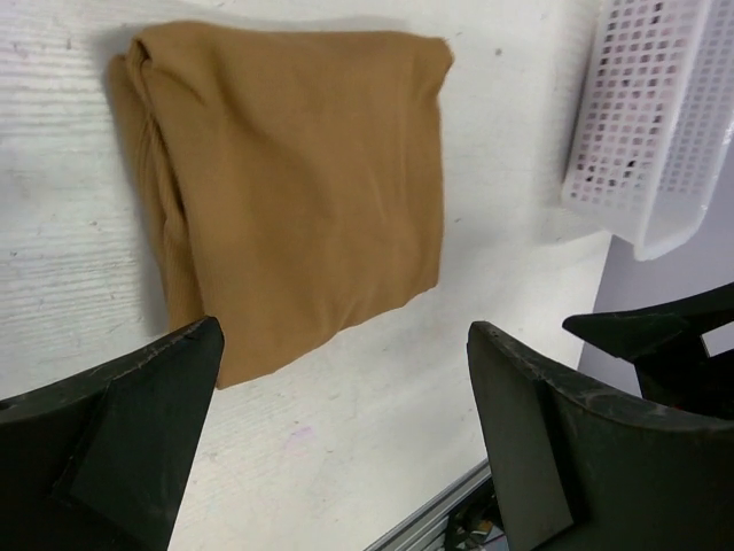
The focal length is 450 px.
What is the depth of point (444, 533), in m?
0.601
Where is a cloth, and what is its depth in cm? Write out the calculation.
Location: (283, 149)
Edge pixels: (264, 373), (281, 32)
Size in pixels = √((281 - 264)² + (373 - 32)²) = 341 px
Actual size ≈ 17.5 cm
Depth = focal length · actual size / size in pixels = 450 · 17.5 / 341 = 23.1 cm
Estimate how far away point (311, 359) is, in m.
0.327
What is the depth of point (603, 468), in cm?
6.6
